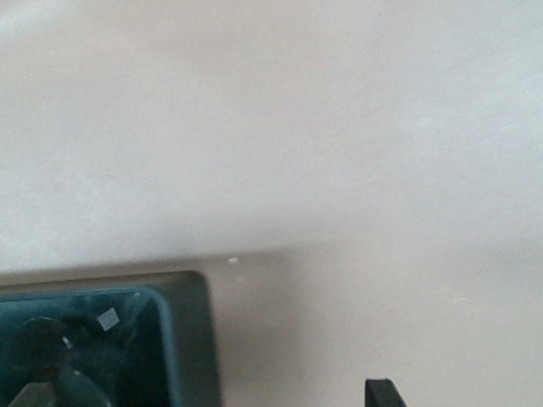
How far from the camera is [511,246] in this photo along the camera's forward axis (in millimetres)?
333

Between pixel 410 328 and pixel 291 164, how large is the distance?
5.24 inches

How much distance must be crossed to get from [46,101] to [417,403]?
13.30 inches

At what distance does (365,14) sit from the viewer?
1.119 feet

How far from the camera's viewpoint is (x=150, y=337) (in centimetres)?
36.5

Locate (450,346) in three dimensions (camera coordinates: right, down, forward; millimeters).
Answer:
(115, 92, 343)

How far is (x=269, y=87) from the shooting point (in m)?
0.355

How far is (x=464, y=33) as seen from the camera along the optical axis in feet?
1.086

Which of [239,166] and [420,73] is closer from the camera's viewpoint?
[420,73]

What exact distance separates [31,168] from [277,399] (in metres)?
0.248

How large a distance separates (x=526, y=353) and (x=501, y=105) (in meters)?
0.156

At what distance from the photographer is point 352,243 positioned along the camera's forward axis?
1.150 feet

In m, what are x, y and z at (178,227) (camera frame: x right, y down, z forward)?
(-0.066, 0.017, 0.371)

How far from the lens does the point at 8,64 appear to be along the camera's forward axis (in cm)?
38.8

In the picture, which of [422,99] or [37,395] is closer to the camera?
[37,395]

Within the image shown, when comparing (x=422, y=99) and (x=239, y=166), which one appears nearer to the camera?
(x=422, y=99)

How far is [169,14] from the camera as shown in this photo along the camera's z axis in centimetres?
36.5

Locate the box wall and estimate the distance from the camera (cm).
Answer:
[196, 403], 29.3 cm
